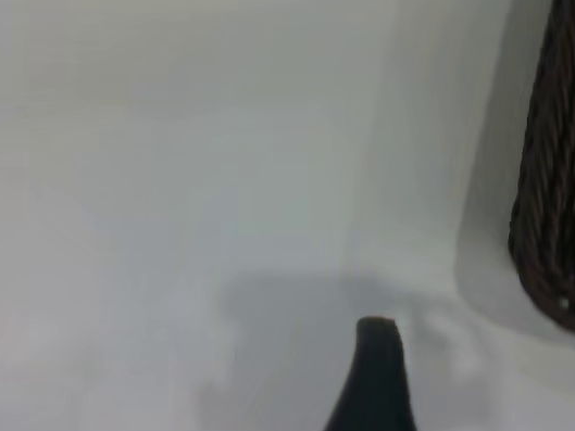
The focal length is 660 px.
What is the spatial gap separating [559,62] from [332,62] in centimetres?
13.9

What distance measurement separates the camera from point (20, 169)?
0.39m

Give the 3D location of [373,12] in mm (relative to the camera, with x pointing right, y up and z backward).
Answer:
(50, 120, -390)

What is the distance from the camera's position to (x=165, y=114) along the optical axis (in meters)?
0.39

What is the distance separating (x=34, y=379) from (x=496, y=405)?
0.25 meters

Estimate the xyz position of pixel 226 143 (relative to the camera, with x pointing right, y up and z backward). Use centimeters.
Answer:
(-3.5, 4.2, -38.6)

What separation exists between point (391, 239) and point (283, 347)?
0.280ft

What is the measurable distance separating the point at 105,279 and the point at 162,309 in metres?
0.04

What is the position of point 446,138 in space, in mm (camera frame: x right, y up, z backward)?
(90, 44, -376)

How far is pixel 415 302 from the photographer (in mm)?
365

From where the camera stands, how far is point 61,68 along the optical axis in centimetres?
40.1

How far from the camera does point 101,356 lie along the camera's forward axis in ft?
1.23

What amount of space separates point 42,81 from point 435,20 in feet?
0.76

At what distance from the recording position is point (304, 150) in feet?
1.25

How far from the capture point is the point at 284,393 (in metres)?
0.36

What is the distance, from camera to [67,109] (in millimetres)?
397

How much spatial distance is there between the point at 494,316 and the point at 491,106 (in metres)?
0.12

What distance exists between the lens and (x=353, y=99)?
0.38m
